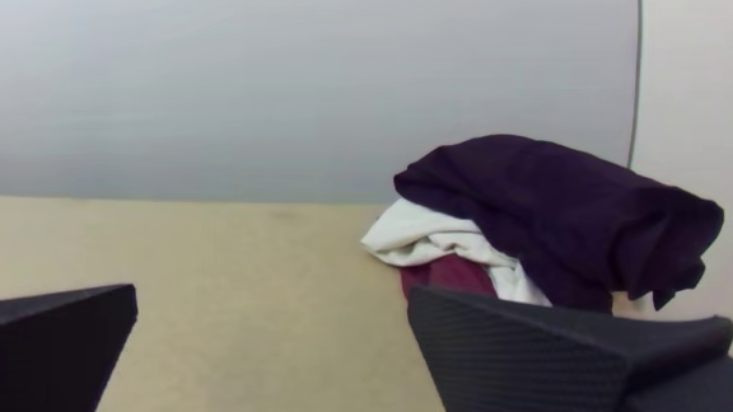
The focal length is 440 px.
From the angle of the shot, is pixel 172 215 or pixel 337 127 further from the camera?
pixel 337 127

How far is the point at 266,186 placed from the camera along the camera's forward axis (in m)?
0.68

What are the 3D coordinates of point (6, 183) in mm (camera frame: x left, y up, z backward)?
(685, 37, -633)

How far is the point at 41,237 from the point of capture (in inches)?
16.26

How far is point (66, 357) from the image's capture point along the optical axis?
6.3cm

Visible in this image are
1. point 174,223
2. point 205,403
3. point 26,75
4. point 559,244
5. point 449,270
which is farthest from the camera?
point 26,75

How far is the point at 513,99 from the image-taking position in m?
0.67

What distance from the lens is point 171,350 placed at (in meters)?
0.28

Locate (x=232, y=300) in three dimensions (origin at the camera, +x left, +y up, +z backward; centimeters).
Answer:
(11.0, -8.0, -34.8)

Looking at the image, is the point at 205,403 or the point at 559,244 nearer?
the point at 205,403

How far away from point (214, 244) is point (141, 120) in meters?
0.33

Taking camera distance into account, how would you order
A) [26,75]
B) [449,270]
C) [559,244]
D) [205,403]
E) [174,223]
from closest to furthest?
[205,403], [559,244], [449,270], [174,223], [26,75]

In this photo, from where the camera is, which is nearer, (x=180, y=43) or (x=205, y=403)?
(x=205, y=403)

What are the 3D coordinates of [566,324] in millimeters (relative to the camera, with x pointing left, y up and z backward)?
(-33, -19, -63)

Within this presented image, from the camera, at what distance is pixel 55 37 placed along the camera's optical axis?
0.56m

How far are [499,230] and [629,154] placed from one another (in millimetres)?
559

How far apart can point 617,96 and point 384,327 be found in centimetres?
63.1

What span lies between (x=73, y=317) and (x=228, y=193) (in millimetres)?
639

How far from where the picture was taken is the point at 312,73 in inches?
24.74

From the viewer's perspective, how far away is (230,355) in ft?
0.93

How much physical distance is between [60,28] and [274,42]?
1.237ft

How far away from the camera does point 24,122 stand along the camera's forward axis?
60.2 centimetres

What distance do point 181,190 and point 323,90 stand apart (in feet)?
0.93
